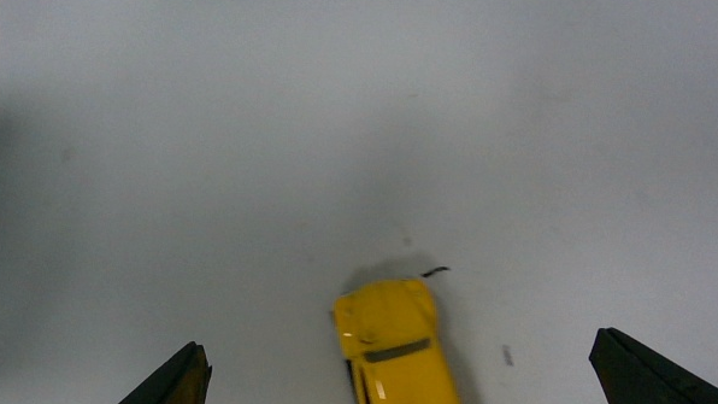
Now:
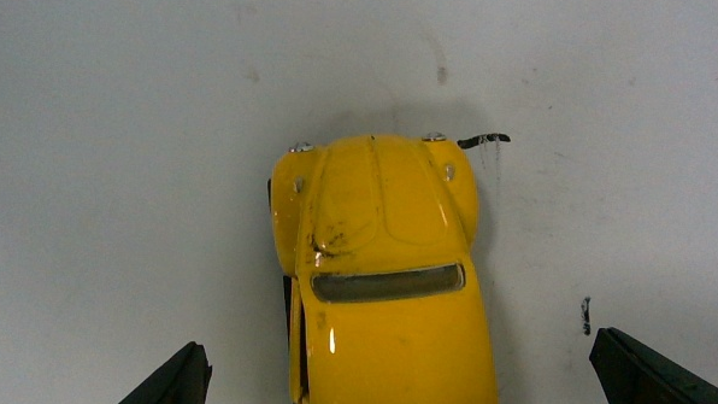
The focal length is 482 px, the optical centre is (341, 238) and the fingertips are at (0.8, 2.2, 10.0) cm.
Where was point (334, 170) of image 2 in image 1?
[364, 302]
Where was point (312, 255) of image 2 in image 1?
[360, 344]
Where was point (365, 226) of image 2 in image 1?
[383, 326]
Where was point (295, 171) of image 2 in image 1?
[345, 305]
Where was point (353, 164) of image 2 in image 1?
[372, 298]
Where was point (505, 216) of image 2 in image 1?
[453, 308]
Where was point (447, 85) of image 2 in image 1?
[411, 246]
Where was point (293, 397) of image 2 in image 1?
out of view
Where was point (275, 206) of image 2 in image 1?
[337, 324]
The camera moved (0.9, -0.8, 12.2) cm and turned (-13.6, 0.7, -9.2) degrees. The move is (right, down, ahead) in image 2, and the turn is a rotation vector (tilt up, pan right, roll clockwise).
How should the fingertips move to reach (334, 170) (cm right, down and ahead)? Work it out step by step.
Match in image 1: (364, 302)
Lens distortion: small, but the parallax is too slight for a reliable depth
Estimated depth ≈ 10.3 cm
Right of the camera = (x - centre x) · depth / focal length = (334 - 341) · 10.3 / 482 = -0.1 cm
Down from the camera = (y - centre y) · depth / focal length = (170 - 238) · 10.3 / 482 = -1.5 cm
From the fingertips = (right, down, depth) - fingertips = (-0.1, -1.5, 10.3) - (0.8, 2.2, 10.0) = (-0.9, -3.7, 0.3) cm
Between the fingers? no
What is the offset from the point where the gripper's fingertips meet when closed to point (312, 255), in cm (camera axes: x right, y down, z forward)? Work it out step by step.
Match in image 1: (360, 344)
Lens distortion: small, but the parallax is too slight for a reliable depth
Estimated depth ≈ 9.8 cm
Right of the camera = (x - centre x) · depth / focal length = (312 - 341) · 9.8 / 482 = -0.6 cm
Down from the camera = (y - centre y) · depth / focal length = (255 - 238) · 9.8 / 482 = 0.3 cm
From the fingertips = (right, down, depth) - fingertips = (-0.6, 0.3, 9.8) - (0.8, 2.2, 10.0) = (-1.4, -1.9, -0.2) cm
Between the fingers? maybe
